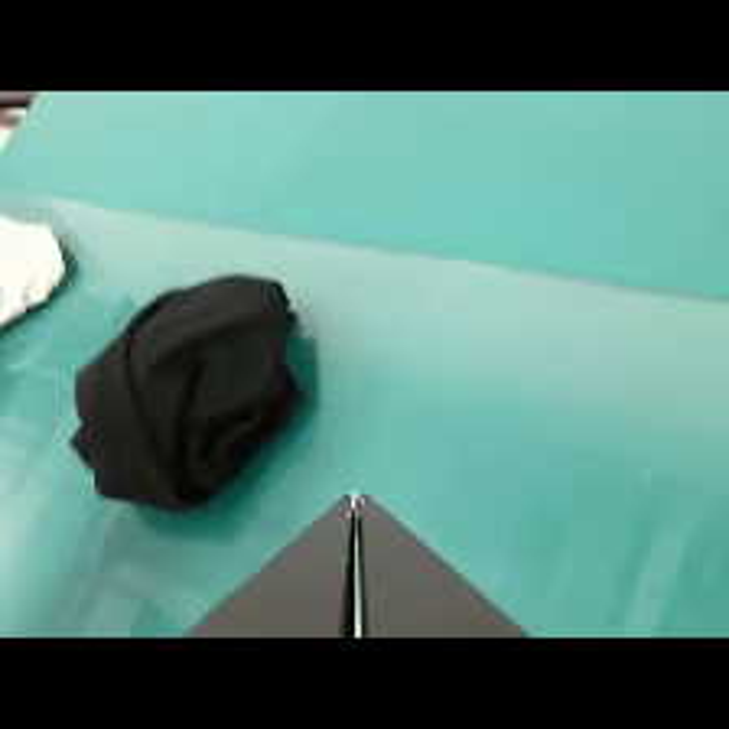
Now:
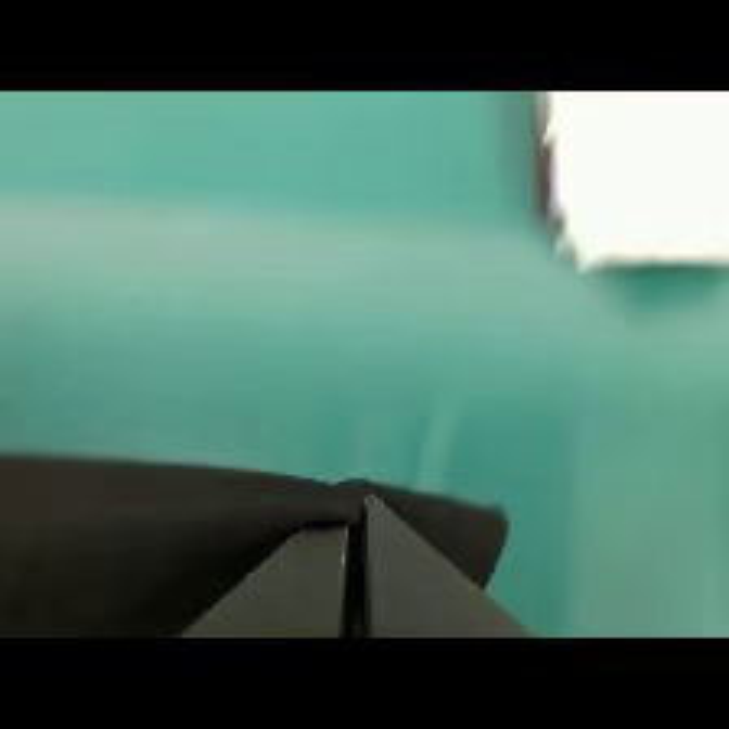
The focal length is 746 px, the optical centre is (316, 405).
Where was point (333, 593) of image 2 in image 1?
on the gripper
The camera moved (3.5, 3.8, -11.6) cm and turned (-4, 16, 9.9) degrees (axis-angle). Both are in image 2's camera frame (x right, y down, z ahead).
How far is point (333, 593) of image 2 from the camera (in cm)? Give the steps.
Same point in image 1: it moves with the camera, so can't triangulate
Depth by eye ~ 11.8 cm
